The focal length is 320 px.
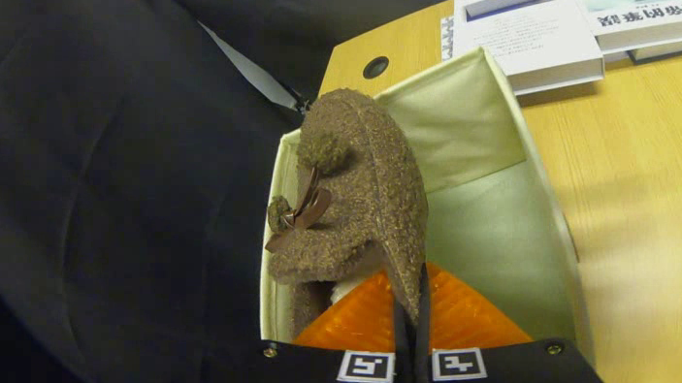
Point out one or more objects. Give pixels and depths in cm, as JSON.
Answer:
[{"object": "open storage box", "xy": [505, 189], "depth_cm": 28.2}]

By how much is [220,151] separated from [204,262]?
0.32 meters

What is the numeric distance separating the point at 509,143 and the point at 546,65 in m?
0.10

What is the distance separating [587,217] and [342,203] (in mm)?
238

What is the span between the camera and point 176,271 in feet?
2.19

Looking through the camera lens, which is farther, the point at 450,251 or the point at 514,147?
the point at 450,251

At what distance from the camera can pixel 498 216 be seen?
27.9 cm

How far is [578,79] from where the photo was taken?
0.23m

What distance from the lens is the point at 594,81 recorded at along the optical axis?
0.831 ft

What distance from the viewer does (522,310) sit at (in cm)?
23.1

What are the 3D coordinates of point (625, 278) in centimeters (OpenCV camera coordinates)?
(23.2, 10.3, 18.4)

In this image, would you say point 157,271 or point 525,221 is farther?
point 157,271

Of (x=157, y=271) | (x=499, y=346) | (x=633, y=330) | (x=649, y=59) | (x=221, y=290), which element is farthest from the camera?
(x=221, y=290)

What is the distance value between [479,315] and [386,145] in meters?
0.09

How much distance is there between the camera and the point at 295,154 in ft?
0.90

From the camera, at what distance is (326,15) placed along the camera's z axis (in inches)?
25.86

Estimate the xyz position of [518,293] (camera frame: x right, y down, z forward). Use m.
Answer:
(0.149, 0.112, 0.240)

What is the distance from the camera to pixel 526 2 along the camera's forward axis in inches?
10.54
